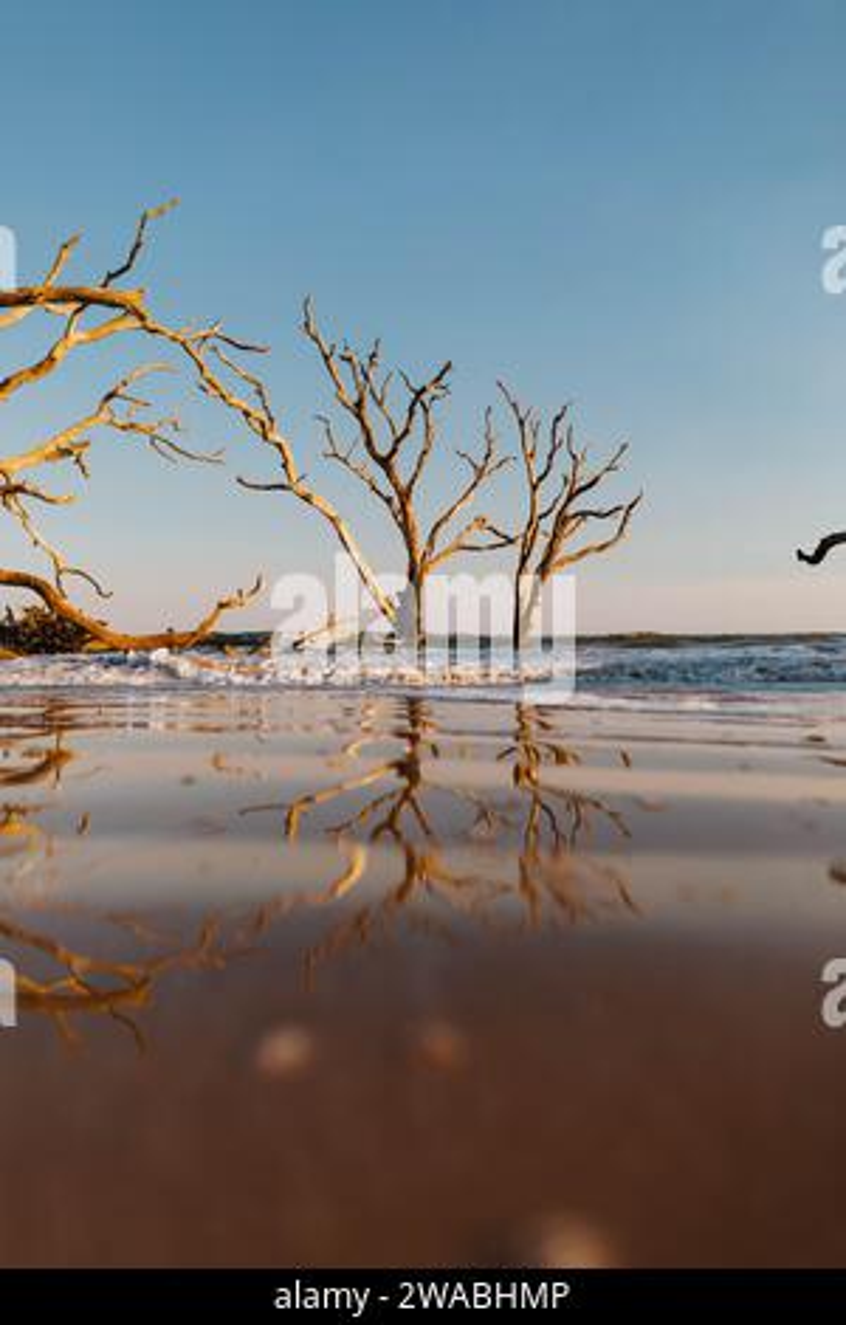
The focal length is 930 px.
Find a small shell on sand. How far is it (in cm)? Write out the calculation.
Location: (562, 1244)
Edge pixels: (514, 1241), (613, 1247)
Size in the image = sqrt((613 - 514)^2 + (1247 - 1241)^2) = 99 px
Physical size: about 3.0 cm
Depth = focal length * physical size / size in the image = 930 * 3.0 / 99 = 28.2 cm
